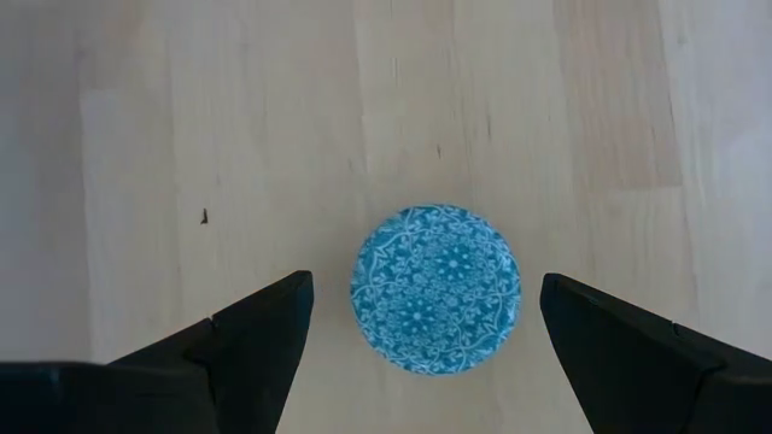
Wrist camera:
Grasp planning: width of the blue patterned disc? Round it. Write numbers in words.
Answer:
Six centimetres.
